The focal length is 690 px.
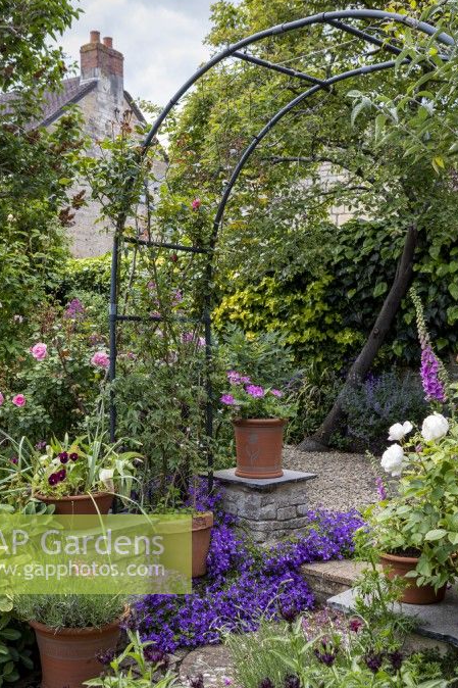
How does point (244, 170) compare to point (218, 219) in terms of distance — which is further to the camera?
point (244, 170)

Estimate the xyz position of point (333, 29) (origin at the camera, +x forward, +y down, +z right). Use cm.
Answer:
(658, -294, 97)

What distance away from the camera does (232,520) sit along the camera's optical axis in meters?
3.80

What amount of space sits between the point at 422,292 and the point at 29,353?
11.5 ft

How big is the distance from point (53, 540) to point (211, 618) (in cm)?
80

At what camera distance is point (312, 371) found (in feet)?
23.4

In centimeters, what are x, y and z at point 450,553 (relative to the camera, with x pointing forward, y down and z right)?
(206, 62, 66)

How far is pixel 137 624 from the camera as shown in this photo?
2717mm

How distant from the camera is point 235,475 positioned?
12.7 ft

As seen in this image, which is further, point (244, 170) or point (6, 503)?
point (244, 170)

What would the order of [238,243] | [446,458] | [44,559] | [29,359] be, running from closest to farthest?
1. [446,458]
2. [44,559]
3. [29,359]
4. [238,243]

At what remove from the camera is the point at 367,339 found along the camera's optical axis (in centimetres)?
664

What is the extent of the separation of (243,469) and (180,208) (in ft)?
4.74

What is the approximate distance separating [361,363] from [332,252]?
107 cm

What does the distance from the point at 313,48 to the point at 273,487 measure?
3.55 metres

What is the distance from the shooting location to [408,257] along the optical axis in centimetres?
610

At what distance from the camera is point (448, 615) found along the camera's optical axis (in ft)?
7.41

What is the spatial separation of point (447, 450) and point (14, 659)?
1792mm

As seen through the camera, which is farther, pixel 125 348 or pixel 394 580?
pixel 125 348

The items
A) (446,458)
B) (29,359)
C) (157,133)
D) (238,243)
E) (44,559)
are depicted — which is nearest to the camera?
(446,458)

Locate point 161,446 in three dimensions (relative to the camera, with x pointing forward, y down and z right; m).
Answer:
(3.48, 0.52, -0.34)

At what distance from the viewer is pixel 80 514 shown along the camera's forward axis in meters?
2.83

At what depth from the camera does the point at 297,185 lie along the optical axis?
612 centimetres
